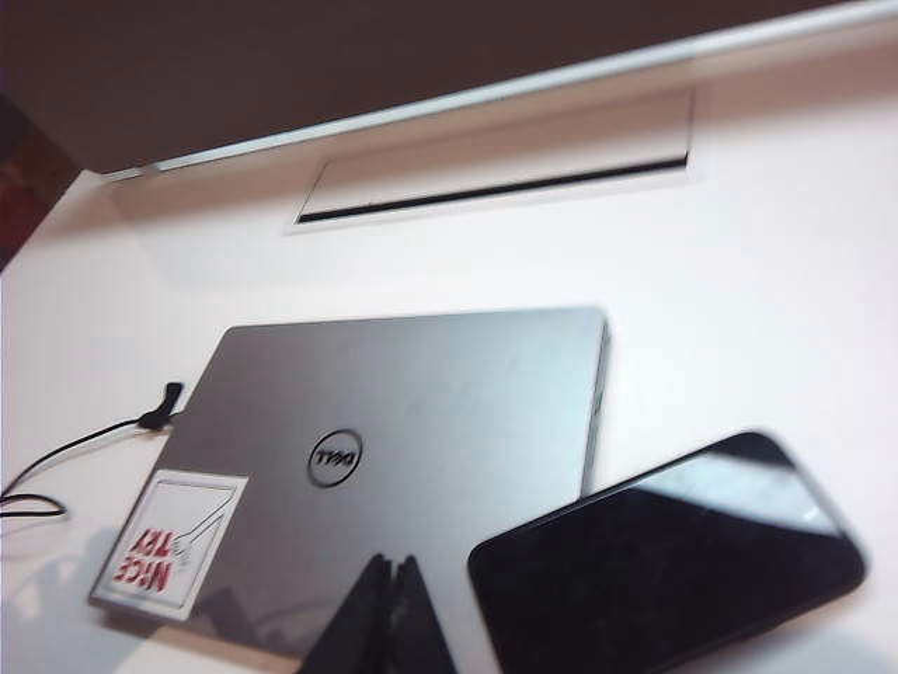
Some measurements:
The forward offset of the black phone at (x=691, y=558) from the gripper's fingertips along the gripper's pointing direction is 135 mm.
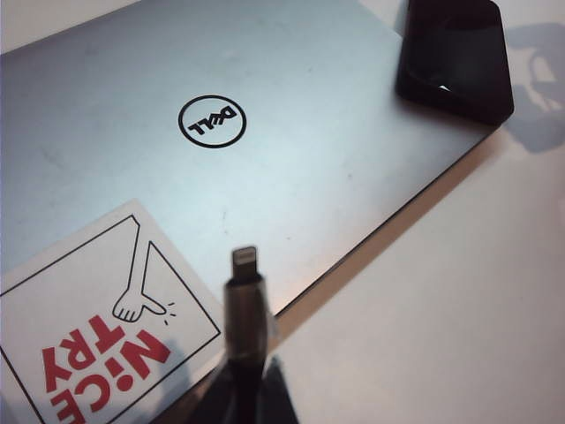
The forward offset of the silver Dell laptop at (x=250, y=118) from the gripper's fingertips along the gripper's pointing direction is 180 mm.
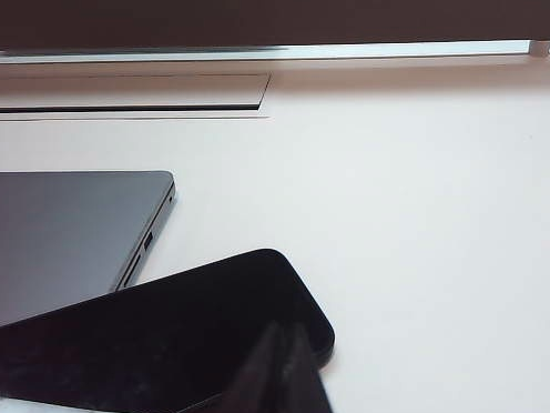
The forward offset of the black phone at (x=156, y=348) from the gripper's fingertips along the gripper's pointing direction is 94 mm.
